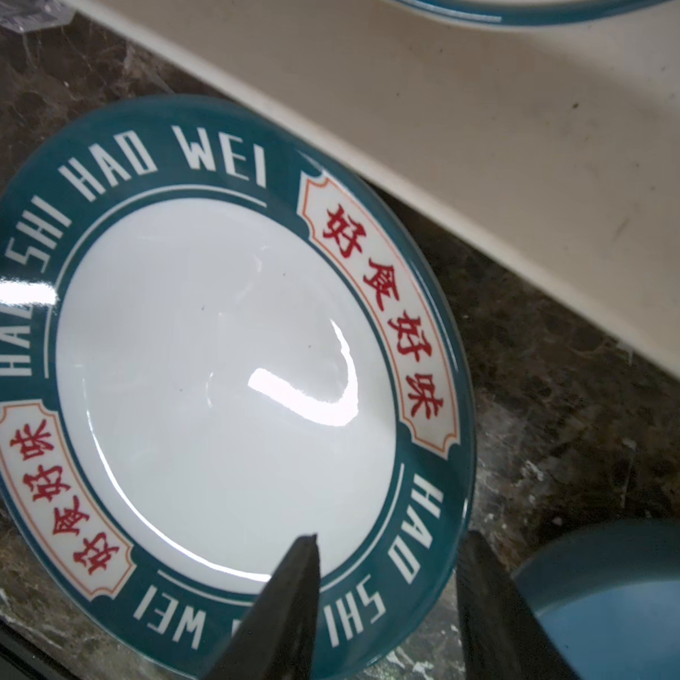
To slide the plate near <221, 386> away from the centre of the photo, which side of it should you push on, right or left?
Right.

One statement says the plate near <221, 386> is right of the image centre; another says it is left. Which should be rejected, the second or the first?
The first.

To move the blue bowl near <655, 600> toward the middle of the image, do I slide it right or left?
Left.

